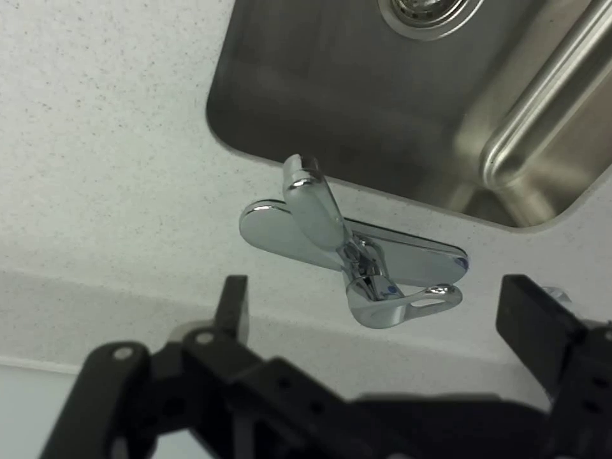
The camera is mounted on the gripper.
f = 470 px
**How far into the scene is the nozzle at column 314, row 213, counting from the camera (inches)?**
About 10.7 inches

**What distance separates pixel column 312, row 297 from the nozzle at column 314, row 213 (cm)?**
About 27.8 centimeters

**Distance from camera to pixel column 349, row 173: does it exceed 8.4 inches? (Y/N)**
Y

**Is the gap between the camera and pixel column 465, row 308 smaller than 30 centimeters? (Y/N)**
N

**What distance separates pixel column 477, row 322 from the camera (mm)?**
About 584 millimeters

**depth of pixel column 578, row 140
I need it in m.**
About 0.519 meters

